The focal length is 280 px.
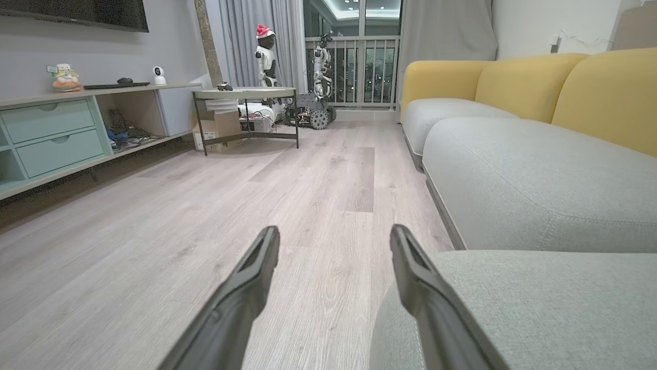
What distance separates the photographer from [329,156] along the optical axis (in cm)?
210.0

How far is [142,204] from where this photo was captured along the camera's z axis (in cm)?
137.6

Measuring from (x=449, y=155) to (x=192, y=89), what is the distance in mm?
1991

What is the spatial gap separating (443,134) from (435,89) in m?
1.547

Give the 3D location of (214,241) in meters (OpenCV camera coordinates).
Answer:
(-0.427, 0.211, 1.049)

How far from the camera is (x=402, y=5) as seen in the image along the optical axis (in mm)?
3265

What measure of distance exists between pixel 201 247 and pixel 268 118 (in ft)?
7.384

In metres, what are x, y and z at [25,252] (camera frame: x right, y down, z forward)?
(-1.124, 0.248, 1.002)

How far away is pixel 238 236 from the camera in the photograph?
107.6 cm

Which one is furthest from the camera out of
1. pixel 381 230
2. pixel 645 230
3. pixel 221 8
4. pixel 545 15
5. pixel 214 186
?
pixel 221 8

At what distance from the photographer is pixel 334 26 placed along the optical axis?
362.1 cm

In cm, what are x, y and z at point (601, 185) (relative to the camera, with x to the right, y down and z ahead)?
(56.8, 0.2, 55.7)

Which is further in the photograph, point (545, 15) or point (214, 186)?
point (545, 15)

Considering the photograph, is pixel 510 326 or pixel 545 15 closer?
pixel 510 326

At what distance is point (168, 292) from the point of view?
79.8cm

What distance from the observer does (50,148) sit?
126.5 centimetres

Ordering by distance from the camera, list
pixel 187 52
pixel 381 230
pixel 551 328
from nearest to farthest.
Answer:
pixel 551 328, pixel 381 230, pixel 187 52

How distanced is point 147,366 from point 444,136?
126.0 cm

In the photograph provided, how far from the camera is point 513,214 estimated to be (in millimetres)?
574

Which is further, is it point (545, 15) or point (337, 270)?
point (545, 15)

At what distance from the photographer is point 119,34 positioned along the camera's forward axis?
1957 millimetres

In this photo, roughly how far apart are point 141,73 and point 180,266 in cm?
193.5

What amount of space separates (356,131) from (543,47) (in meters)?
1.675
